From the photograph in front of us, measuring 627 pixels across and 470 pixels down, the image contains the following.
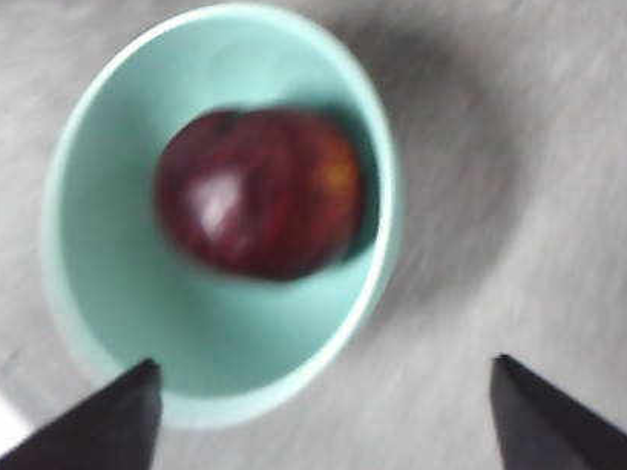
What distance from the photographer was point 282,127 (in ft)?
0.67

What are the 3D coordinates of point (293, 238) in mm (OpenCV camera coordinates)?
(-6, 1, 199)

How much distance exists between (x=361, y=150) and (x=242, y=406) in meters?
0.09

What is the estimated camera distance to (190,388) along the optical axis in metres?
0.20

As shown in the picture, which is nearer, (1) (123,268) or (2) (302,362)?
(2) (302,362)

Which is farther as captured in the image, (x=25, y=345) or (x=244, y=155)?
(x=25, y=345)

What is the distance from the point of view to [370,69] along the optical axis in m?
0.24

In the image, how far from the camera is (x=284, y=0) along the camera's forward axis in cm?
26.1

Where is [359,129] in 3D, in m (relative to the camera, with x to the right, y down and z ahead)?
(0.015, -0.034, 0.220)

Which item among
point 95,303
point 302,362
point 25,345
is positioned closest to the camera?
point 302,362

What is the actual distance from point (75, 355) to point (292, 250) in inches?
5.45

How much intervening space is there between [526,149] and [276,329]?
0.328 ft

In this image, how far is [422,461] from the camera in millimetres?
226

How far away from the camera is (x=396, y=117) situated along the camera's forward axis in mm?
239

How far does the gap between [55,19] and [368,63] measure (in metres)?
0.16

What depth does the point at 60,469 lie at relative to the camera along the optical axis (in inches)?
3.41

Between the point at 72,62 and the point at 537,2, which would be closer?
the point at 537,2

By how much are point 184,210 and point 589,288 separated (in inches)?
4.84

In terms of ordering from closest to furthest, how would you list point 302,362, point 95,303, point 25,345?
point 302,362 < point 95,303 < point 25,345

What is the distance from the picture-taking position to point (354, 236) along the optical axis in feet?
0.73

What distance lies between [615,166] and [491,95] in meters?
0.04

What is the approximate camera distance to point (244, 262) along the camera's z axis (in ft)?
0.66

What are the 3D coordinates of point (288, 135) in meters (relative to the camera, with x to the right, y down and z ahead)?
(-0.007, -0.030, 0.203)
